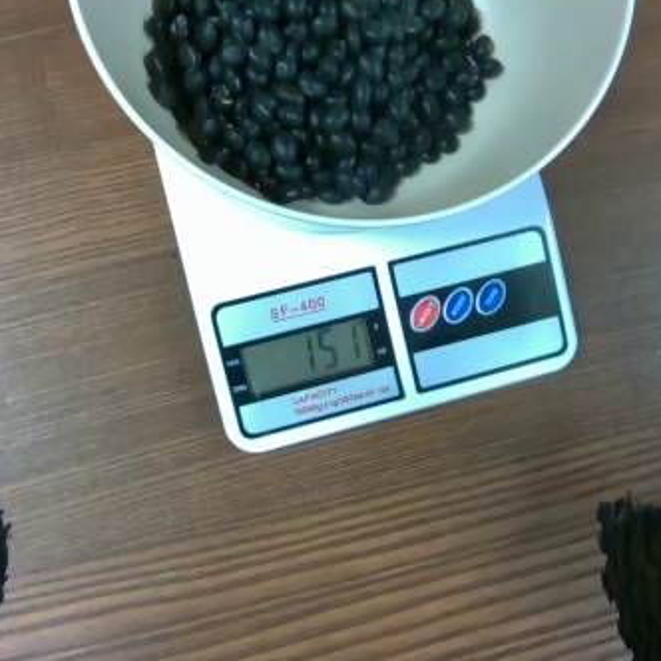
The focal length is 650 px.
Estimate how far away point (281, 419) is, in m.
0.26
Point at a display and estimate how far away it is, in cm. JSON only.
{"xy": [321, 353], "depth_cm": 26.1}
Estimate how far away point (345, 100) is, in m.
0.23
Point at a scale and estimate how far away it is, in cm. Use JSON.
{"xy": [365, 329], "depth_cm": 26.2}
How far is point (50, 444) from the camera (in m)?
0.27
